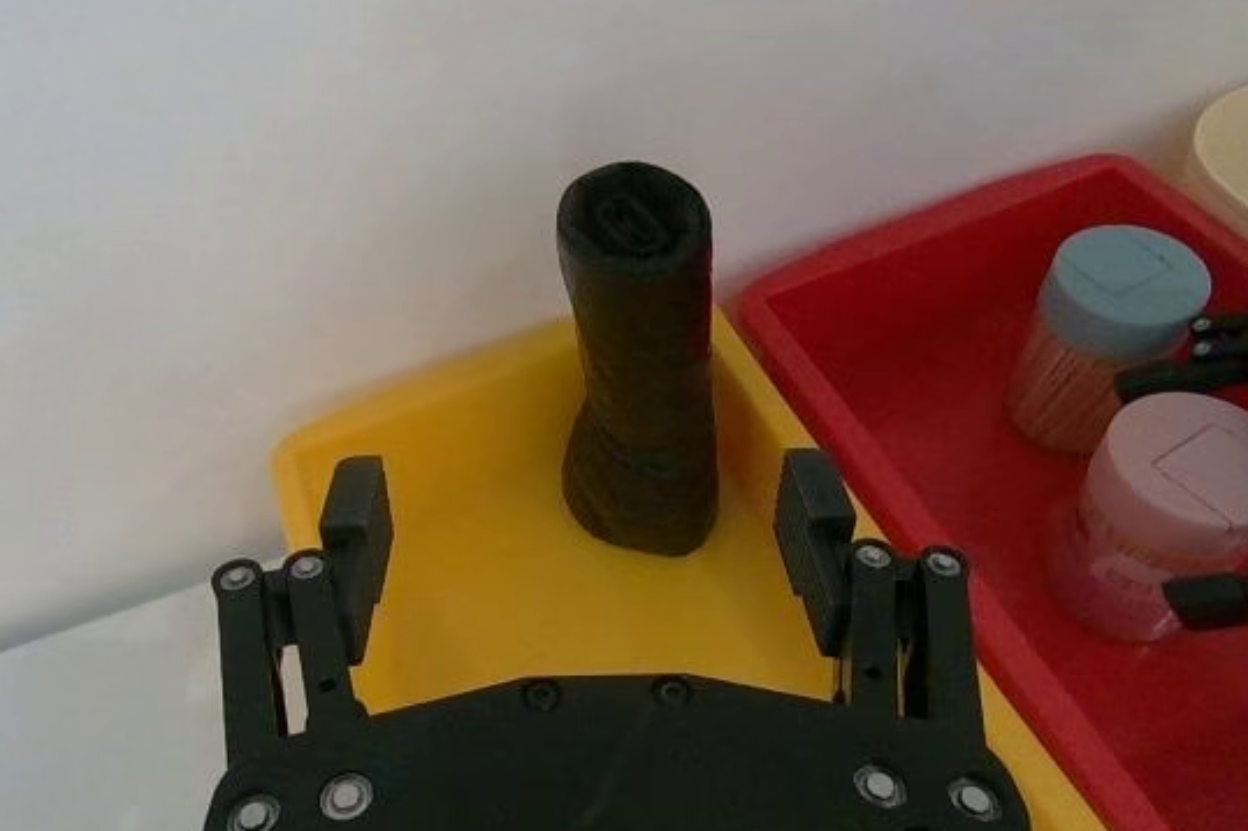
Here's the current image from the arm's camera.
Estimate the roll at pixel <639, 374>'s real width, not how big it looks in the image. It's about 4 centimetres across.
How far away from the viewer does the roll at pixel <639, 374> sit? Roughly 28 centimetres from the viewpoint.
